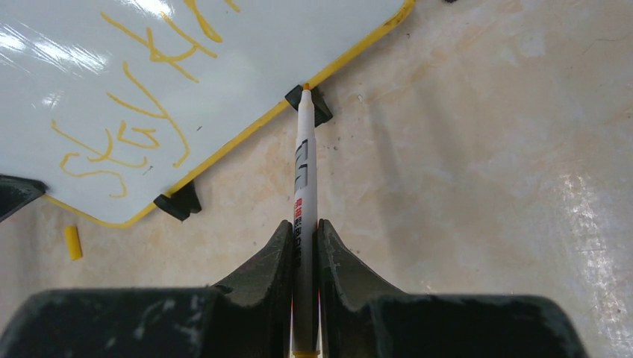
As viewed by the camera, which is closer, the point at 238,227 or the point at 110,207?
the point at 238,227

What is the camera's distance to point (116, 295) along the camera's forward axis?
0.107ft

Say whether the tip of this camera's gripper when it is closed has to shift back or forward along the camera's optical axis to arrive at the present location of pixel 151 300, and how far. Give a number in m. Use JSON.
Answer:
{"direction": "back", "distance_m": 0.117}

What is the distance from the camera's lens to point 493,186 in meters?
0.190

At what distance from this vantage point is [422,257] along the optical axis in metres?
0.208

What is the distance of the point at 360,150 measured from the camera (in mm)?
229

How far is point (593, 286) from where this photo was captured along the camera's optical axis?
0.168 metres

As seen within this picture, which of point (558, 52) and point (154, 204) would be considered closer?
point (558, 52)

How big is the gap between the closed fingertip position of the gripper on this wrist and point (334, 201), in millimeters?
90

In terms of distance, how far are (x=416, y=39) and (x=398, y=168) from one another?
86 mm

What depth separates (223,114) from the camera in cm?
22.9

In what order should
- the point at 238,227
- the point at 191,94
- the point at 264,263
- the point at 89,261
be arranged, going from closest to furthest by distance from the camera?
the point at 264,263, the point at 191,94, the point at 238,227, the point at 89,261

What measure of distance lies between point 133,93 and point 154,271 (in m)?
0.197

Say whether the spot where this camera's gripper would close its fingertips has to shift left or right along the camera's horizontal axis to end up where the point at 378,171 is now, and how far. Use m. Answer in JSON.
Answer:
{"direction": "right", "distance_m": 0.046}

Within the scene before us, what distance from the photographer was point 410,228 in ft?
0.696

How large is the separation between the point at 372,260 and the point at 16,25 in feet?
0.852

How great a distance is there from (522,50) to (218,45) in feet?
0.583

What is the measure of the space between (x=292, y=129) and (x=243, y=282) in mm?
190

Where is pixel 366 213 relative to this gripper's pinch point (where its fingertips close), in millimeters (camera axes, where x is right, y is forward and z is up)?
(39, 77, -2)

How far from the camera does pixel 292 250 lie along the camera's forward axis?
103mm

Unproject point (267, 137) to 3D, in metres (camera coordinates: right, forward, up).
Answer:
(-0.041, 0.268, 0.036)

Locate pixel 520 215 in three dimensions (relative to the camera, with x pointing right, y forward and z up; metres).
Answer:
(0.117, 0.183, -0.020)

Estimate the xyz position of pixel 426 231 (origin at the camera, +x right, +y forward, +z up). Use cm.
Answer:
(7.1, 20.7, -3.2)

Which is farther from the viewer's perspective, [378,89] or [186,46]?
[378,89]

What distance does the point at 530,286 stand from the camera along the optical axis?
181 millimetres

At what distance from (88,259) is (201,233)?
20.4 centimetres

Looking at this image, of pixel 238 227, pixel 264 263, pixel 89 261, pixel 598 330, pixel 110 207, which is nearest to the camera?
pixel 264 263
